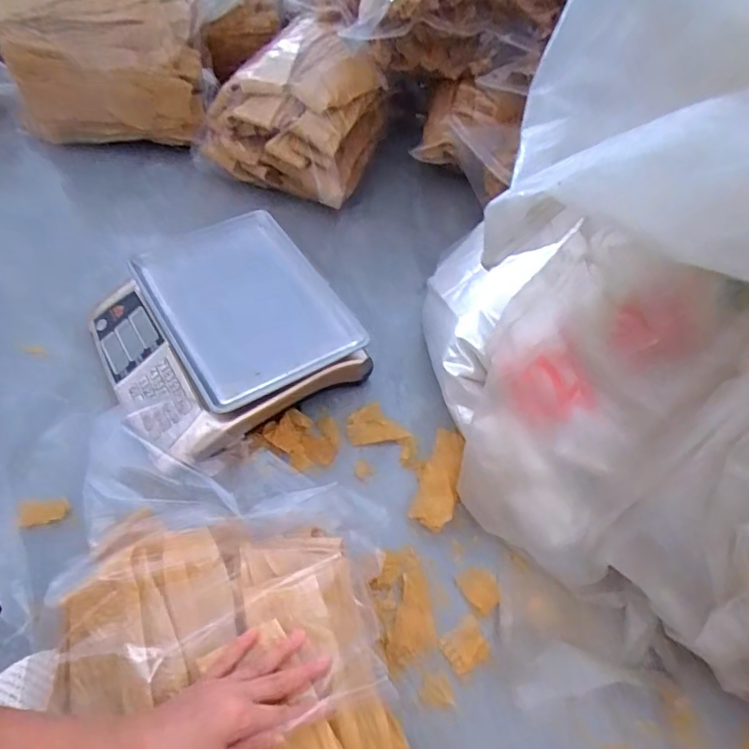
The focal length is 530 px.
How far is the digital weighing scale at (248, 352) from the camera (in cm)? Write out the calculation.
Edge pixels: (112, 389), (328, 282)
Actual size ~ 36.6 cm
Size in the image = sqrt((328 - 112)**2 + (389 - 282)**2) = 241 px
Distance from the camera = focal length * actual size / size in the image = 530 * 36.6 / 241 = 80.5 cm
